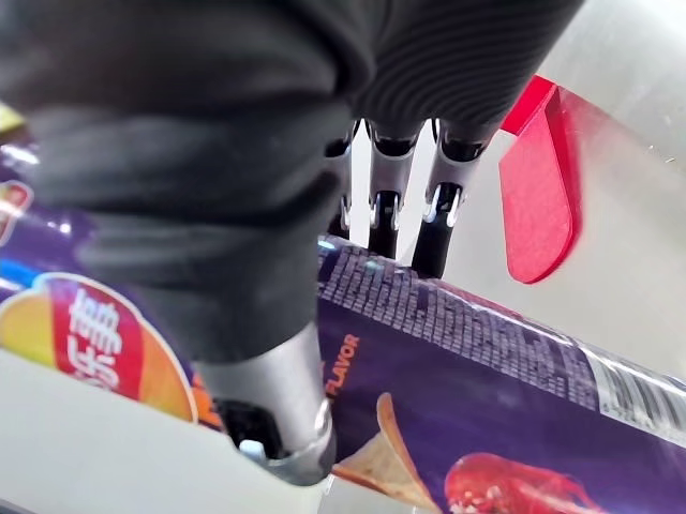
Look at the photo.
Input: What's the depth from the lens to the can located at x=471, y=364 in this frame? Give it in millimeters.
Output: 85 mm
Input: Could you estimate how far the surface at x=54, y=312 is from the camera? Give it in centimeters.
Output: 8.1 cm
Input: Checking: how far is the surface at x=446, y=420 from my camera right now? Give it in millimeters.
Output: 80 mm
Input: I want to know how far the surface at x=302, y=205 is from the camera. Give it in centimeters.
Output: 5.3 cm
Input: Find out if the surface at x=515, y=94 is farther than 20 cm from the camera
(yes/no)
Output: no
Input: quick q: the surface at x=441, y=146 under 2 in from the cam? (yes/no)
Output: no
